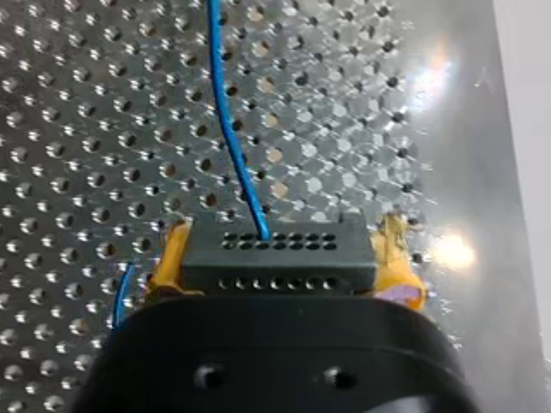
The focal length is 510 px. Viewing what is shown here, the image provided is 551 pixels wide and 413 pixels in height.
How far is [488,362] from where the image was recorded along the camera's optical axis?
0.935ft

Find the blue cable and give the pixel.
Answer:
[228, 131]

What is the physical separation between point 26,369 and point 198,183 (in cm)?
14.1

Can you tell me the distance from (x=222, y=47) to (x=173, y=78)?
1.31 inches

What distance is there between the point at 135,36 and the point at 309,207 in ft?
0.451

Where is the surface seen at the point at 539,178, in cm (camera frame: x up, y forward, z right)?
(1.6, 29.8, 15.2)

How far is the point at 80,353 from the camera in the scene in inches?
11.33

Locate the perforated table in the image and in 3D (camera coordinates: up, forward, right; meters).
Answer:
(24, 129), at (0.043, 0.292, -0.141)

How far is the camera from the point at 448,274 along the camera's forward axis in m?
0.287

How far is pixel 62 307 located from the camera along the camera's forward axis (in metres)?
0.290

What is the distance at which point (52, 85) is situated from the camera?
0.295 meters

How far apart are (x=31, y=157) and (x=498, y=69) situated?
26.6 cm

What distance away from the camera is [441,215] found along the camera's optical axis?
0.947 feet

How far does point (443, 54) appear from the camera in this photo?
0.292 metres

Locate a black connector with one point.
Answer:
(274, 252)

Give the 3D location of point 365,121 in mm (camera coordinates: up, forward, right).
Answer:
(48, 291, 51)

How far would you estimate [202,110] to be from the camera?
0.292 m
